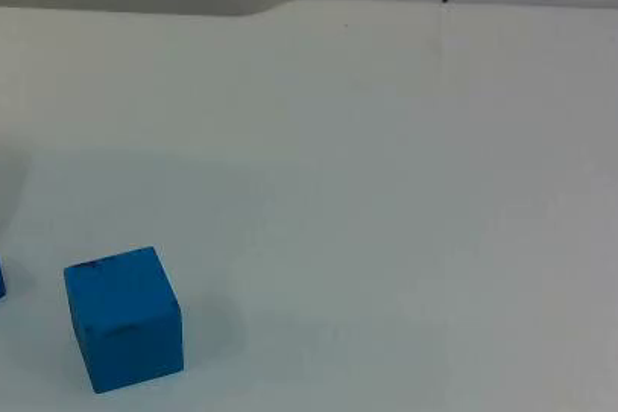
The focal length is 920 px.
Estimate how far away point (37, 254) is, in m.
0.559
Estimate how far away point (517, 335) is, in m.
0.503
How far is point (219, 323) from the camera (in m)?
0.517
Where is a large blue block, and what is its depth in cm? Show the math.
Position in the image: (123, 318)
Opposite edges: (110, 255), (143, 380)
Span in pixels = sqrt((143 - 110)**2 + (380 - 255)**2) = 129 px
True span ~ 6.8 cm
Depth = focal length * true span / span in pixels = 920 * 6.8 / 129 = 48.5 cm
